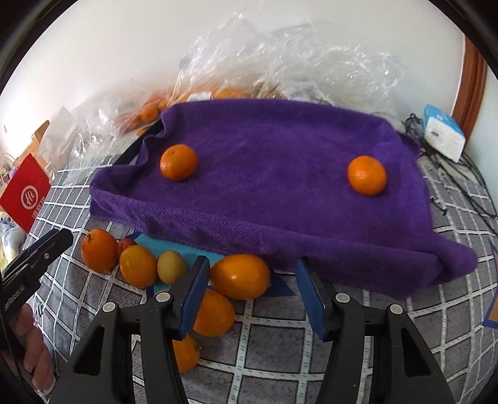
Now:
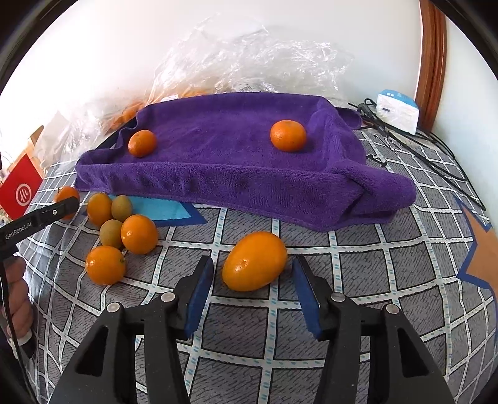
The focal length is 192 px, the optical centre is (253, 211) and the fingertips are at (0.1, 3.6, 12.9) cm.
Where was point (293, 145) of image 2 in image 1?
[374, 191]
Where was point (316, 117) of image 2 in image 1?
[385, 149]
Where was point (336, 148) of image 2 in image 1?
[422, 209]
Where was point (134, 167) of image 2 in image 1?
[188, 219]
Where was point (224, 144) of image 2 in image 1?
[290, 176]
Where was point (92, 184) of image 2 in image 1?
[114, 213]
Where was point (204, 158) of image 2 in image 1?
[270, 195]
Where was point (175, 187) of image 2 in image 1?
[250, 249]
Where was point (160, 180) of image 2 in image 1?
[228, 240]
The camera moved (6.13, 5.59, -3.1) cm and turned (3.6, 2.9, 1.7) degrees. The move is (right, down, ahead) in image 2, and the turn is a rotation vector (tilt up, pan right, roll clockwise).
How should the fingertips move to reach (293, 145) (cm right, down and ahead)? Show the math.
In image 1: (374, 191)
Lens distortion: too large to triangulate
Depth ≈ 18.8 cm
Right of the camera ≈ 4.2 cm
Down from the camera ≈ -6.8 cm
Offset = (right, down, depth) - fingertips = (4.2, -6.8, 18.8) - (0.1, 3.6, 12.9) = (4.1, -10.4, 5.9) cm
Between the fingers? no
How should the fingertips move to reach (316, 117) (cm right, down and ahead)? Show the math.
In image 1: (385, 149)
Lens distortion: too large to triangulate
Depth ≈ 21.8 cm
Right of the camera ≈ 8.2 cm
Down from the camera ≈ -12.2 cm
Offset = (right, down, depth) - fingertips = (8.2, -12.2, 21.8) - (0.1, 3.6, 12.9) = (8.1, -15.8, 8.9) cm
Between the fingers? no
